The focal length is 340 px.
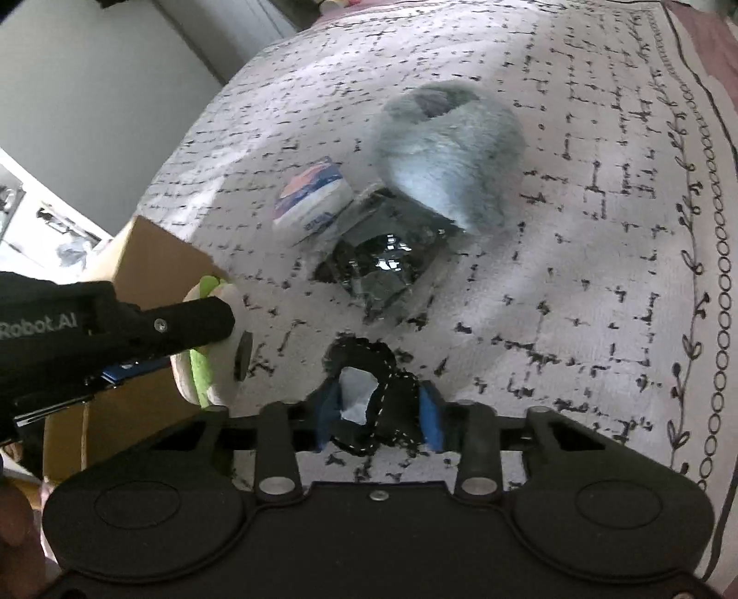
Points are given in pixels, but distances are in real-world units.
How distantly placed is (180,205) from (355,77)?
264 millimetres

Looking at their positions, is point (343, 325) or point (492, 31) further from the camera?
point (492, 31)

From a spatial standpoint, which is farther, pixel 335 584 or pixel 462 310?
pixel 462 310

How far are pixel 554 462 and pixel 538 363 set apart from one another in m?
0.094

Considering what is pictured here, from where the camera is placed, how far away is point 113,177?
1.008 m

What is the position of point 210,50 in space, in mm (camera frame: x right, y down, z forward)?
(-770, -1160, 1110)

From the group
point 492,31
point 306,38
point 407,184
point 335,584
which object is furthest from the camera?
point 306,38

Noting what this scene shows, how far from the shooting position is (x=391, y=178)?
163 mm

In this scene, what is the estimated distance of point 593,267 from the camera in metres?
0.151

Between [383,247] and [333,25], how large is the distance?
511 mm

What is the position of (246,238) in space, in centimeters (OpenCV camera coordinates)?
(-11.0, -5.4, 26.8)

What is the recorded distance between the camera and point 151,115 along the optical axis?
106.3 centimetres

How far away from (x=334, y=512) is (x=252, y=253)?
23.7 cm

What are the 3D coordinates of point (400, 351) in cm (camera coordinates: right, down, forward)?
(1.1, 2.3, 17.1)

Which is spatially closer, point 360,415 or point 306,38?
point 360,415

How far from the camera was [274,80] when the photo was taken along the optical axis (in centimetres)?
41.9

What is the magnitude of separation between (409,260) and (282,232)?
8.0 centimetres

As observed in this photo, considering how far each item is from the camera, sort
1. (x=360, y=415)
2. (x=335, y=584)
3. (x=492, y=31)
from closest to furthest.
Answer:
(x=335, y=584)
(x=360, y=415)
(x=492, y=31)

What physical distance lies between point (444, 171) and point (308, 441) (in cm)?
11.9

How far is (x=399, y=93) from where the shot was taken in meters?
0.256

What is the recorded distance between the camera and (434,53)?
28.1 cm

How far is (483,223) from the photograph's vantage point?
150 millimetres

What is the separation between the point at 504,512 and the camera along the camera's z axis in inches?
1.91
